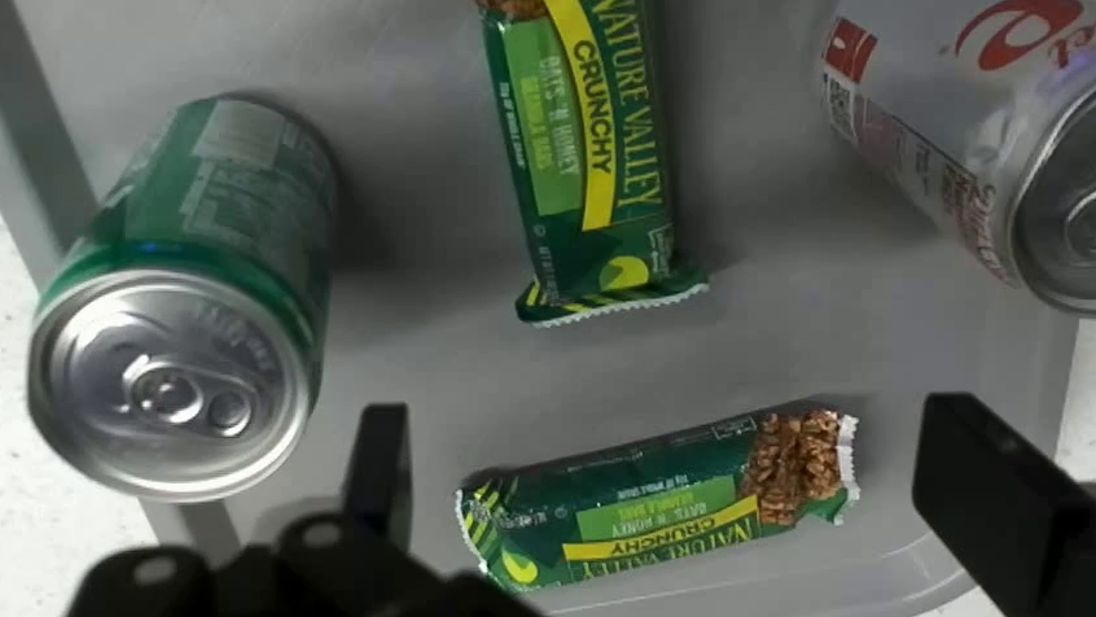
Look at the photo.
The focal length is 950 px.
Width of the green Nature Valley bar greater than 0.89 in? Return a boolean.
true
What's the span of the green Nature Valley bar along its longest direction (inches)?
around 5.3 in
